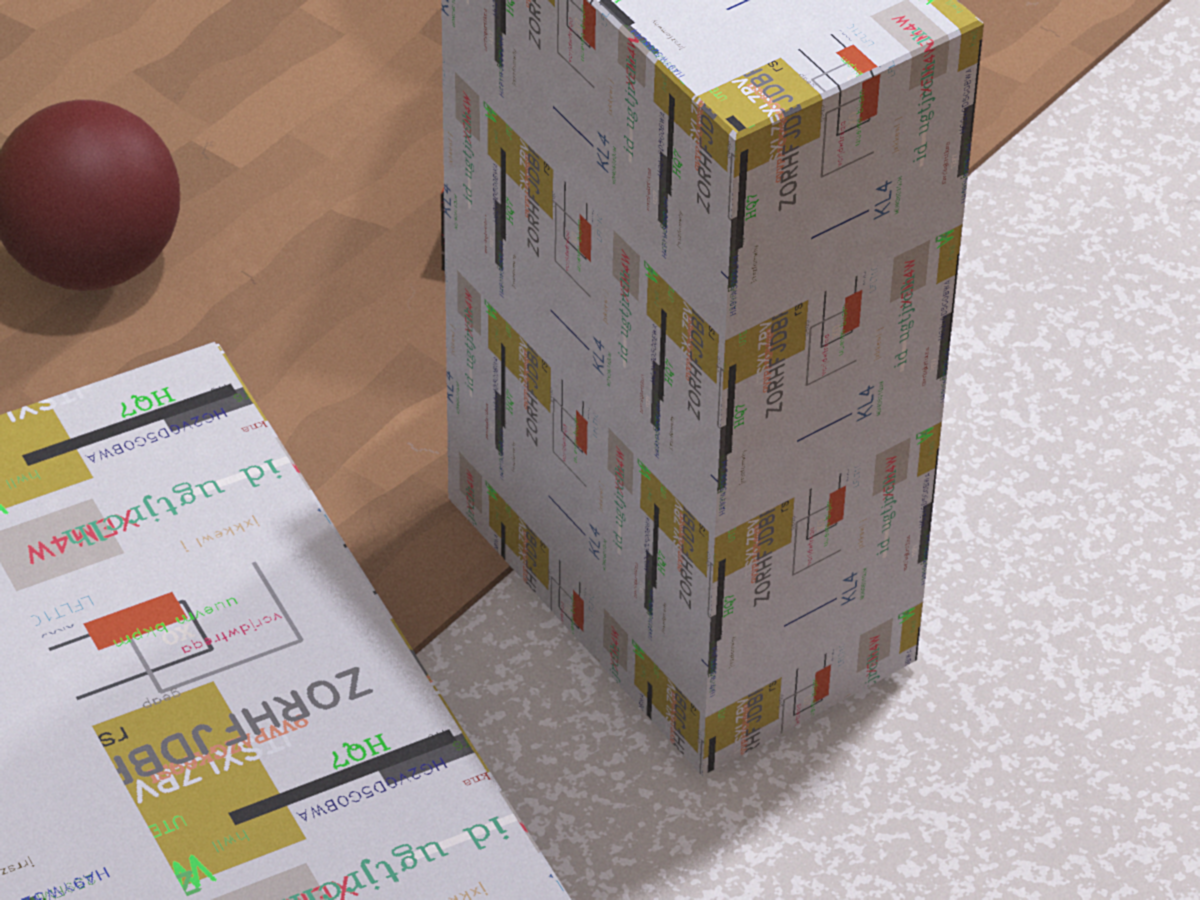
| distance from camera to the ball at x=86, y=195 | 98.8 cm |
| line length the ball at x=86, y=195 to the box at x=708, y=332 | 21.2 cm |
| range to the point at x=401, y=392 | 99.9 cm |
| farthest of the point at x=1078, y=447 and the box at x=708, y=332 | The point at x=1078, y=447 |
